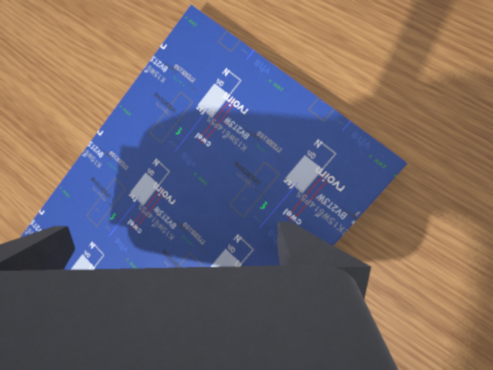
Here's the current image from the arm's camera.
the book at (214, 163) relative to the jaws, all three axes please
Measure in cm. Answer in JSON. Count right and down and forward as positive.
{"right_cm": 1.6, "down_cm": -2.4, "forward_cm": 2.8}
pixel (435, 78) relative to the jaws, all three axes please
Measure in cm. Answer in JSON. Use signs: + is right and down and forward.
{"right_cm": 12.2, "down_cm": -6.3, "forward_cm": 3.5}
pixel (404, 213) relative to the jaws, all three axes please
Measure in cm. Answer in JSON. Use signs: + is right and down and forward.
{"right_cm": 10.7, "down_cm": -0.6, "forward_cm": 0.9}
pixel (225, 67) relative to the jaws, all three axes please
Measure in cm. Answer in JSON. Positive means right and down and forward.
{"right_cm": 2.2, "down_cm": -6.7, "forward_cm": 4.9}
